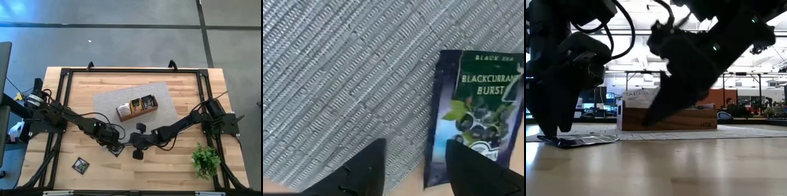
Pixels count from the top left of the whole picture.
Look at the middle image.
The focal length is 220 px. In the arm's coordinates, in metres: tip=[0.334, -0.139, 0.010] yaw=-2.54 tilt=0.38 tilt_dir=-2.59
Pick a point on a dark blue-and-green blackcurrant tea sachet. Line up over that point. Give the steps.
Dark blue-and-green blackcurrant tea sachet: at (478, 112)
Going straight down, the gripper lands at: (417, 148)
Offset right in the picture ≈ 0.030 m
Offset up in the picture ≈ 0.017 m
Picture right, in the arm's axes = (cos(yaw), sin(yaw)) = (cos(-2.54), sin(-2.54)) = (-0.824, -0.566)
Picture up, in the arm's axes = (-sin(yaw), cos(yaw)) = (0.566, -0.824)
Move = offset right × picture right + offset up × picture up = 0.030 × (-0.824, -0.566) + 0.017 × (0.566, -0.824) = (-0.015, -0.031) m
New position = tip + move = (0.334, -0.139) + (-0.015, -0.031) = (0.319, -0.170) m
Length of the move = √((-0.015)² + (-0.031)²) = 0.034 m
Lined up already (within 0.02 m)? 0.034 ≥ 0.02, so no
